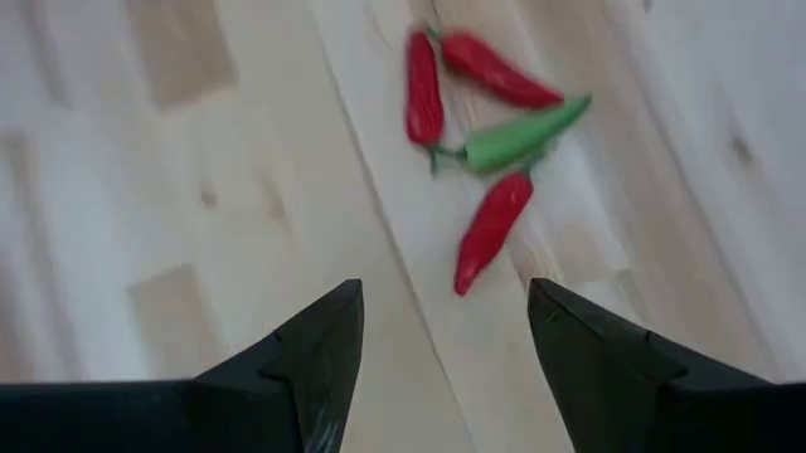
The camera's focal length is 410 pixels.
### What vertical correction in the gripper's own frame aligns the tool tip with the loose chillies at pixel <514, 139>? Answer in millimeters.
You'd move 31 millimeters up.

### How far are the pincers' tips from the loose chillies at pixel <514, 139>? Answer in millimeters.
Estimated at 88 millimeters.

